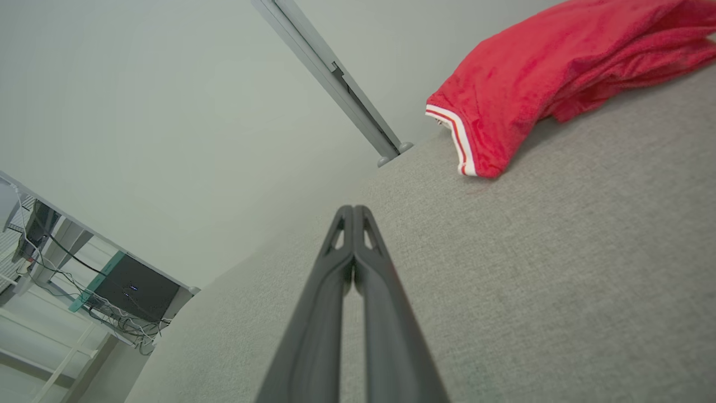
### How far does the camera sit from point (351, 311)? (in m) Just the number.
0.243

### Which one's nearer, point (125, 318) or point (392, 150)?
point (392, 150)

### If I drew a straight line from point (143, 346) to point (434, 100), how long would it be? (in m) Just the number.
2.153

### How far is point (143, 346) from me, looking through this camera? (in m) Just the number.
1.614

### Between point (434, 100) and point (61, 68), which is further from where the shot was taken?
point (61, 68)

### Report the depth value at point (636, 378). (in m) Just the number.
0.115

### From point (636, 378), how far is point (392, 150)? (in m) Just the number.
0.674

